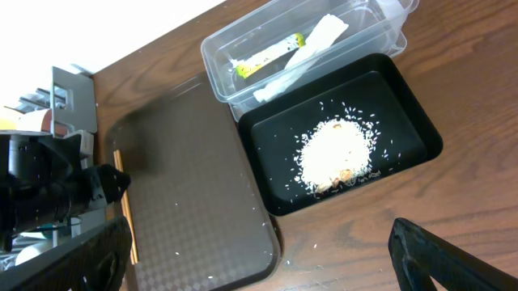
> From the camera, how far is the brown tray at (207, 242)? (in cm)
~46.4 cm
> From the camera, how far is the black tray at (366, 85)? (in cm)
~44.5 cm
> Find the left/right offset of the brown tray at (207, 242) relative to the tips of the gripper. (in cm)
8.8 cm left
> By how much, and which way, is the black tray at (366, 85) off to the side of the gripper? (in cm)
18.4 cm right
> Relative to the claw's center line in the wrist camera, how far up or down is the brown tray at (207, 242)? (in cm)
28.1 cm down
